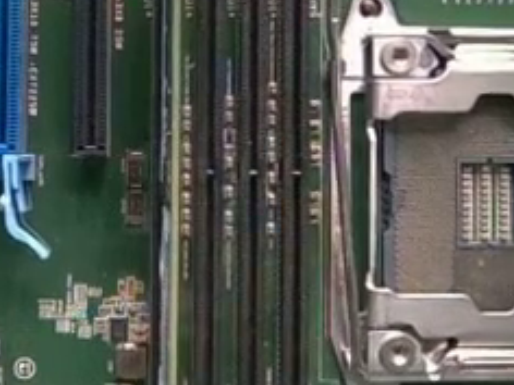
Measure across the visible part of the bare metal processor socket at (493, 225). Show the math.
Physical size ≈ 8.4 cm
Opposite edges: (493, 31), (493, 381)
Apparent size = 381 - 31 = 350 px
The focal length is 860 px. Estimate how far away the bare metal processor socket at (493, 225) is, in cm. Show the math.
Depth = focal length * physical size / apparent size = 860 * 8.4 / 350 = 20.6 cm
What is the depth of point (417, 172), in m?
0.206
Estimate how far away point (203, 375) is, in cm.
20.4
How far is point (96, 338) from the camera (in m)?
0.207
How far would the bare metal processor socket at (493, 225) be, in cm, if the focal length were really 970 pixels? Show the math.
Depth = focal length * physical size / apparent size = 970 * 8.4 / 350 = 23.3 cm
